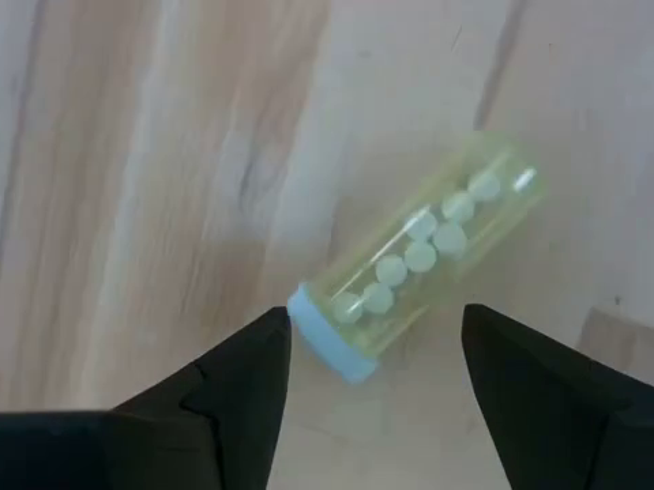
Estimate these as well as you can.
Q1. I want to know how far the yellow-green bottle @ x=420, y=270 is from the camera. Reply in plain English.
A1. The estimated depth of the yellow-green bottle @ x=420, y=270 from the camera is 10.9cm.

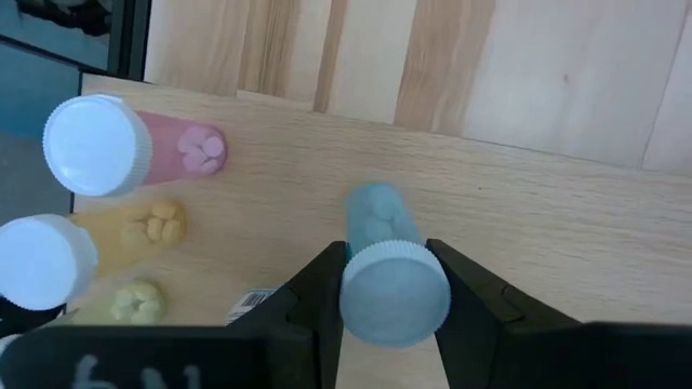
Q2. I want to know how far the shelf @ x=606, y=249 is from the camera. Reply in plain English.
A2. The estimated depth of the shelf @ x=606, y=249 from the camera is 14.4cm.

